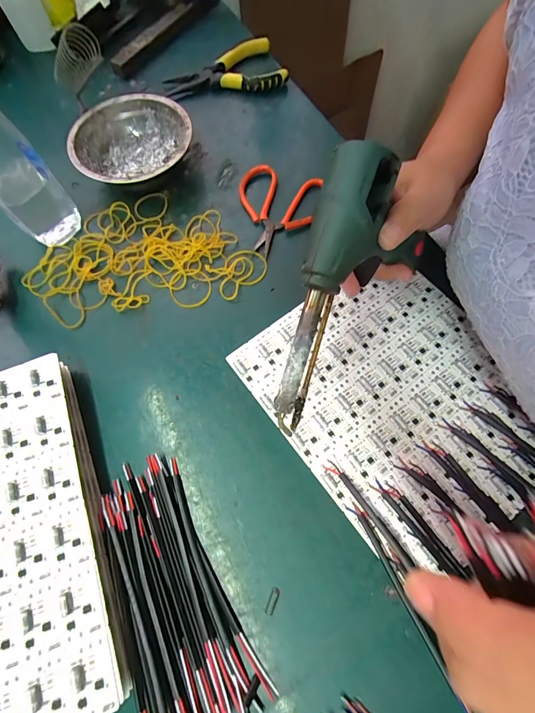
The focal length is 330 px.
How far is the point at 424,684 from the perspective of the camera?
0.714 ft

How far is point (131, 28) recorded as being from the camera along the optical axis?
0.394 metres

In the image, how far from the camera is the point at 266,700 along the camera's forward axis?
21.5 cm

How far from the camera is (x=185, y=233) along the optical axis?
0.343 meters

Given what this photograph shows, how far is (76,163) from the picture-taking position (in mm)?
328

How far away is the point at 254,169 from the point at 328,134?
121 mm

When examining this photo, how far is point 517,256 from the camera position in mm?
207

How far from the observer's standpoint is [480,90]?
26.2 cm

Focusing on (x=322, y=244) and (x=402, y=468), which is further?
(x=402, y=468)

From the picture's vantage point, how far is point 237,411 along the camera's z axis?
0.925 ft

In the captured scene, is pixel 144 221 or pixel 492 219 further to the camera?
pixel 144 221

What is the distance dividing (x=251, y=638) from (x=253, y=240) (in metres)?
0.337

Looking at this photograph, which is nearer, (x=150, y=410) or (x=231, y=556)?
(x=231, y=556)

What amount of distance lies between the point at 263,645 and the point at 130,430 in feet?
0.608

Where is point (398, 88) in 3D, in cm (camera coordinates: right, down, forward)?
(34.7, -71.2, 87.2)

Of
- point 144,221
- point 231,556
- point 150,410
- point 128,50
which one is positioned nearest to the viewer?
point 231,556

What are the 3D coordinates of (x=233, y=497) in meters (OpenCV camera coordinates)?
(-0.027, 0.111, 0.260)

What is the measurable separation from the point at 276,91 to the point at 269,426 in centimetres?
40.6

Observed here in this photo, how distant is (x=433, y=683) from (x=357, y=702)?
2.05 inches

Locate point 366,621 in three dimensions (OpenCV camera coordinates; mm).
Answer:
(69, 184, 228)

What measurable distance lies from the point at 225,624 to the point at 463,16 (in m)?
1.314

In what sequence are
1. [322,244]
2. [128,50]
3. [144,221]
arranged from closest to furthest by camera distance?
[322,244], [144,221], [128,50]

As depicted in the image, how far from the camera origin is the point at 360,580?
238 mm
